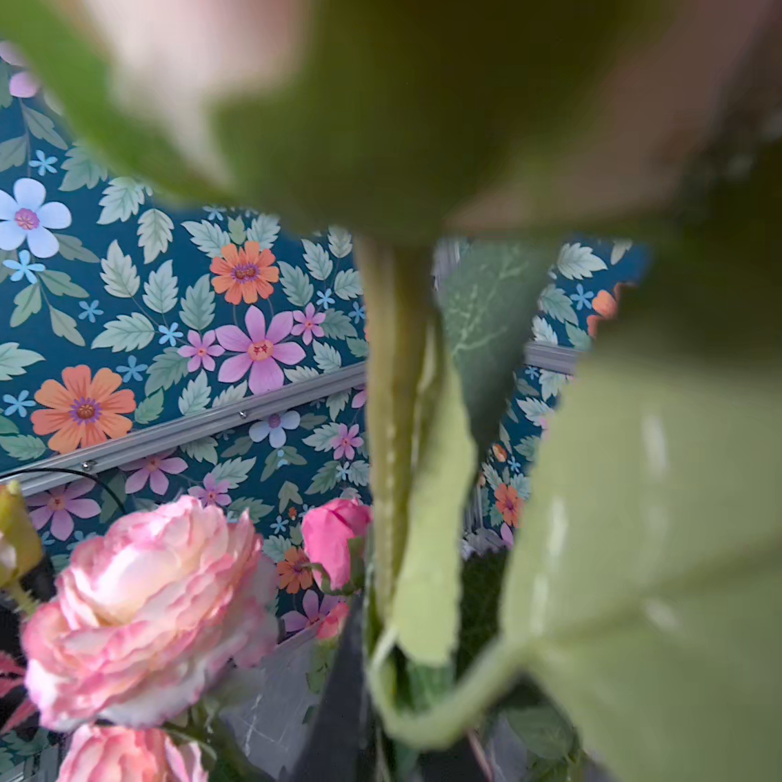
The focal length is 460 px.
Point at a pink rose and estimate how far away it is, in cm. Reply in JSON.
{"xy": [166, 587], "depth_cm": 13.4}
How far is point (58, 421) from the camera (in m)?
0.621
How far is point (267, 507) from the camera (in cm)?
80.3
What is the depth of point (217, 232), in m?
0.691
